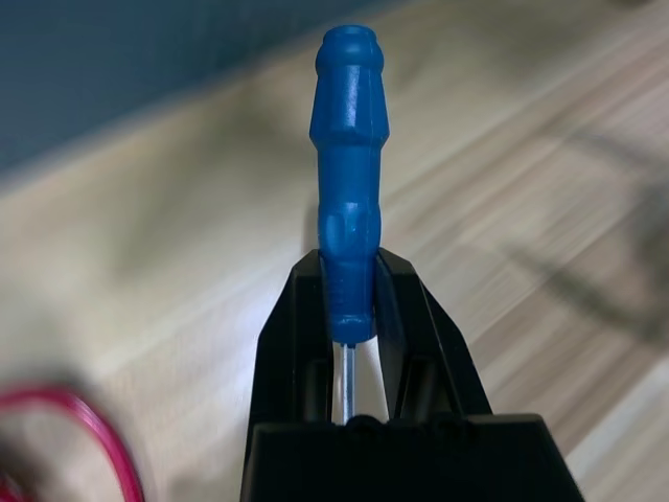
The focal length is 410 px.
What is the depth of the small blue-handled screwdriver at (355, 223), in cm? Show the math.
Actual size: about 1.8 cm
Endpoints: (318, 220), (380, 225)
Size in the image = sqrt((380 - 318)^2 + (225 - 220)^2) = 62 px
Distance = focal length * actual size / size in the image = 410 * 1.8 / 62 = 11.9 cm
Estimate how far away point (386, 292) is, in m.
0.10
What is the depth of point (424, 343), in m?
0.09
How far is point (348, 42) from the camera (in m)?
0.11
